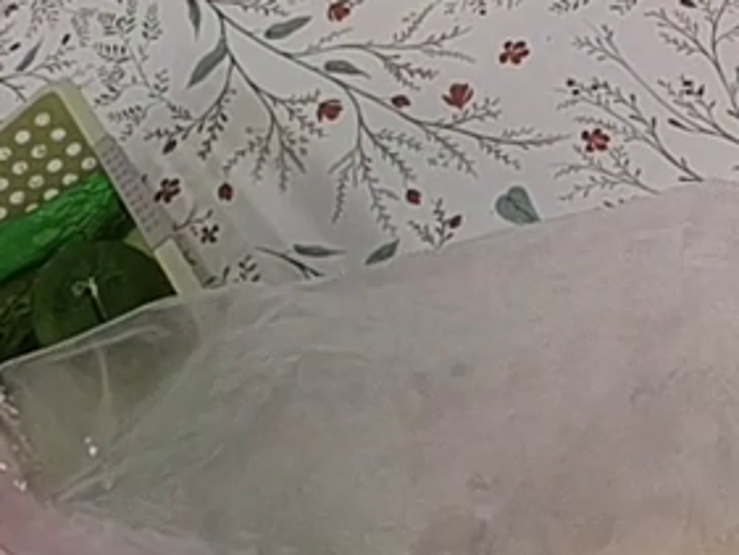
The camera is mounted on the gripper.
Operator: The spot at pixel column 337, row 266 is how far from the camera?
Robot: Approx. 45.7cm.
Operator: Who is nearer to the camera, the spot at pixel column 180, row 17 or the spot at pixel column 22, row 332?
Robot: The spot at pixel column 22, row 332.
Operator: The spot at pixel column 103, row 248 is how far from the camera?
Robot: Approx. 44.2cm.
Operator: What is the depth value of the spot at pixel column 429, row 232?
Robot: Approx. 45.0cm.
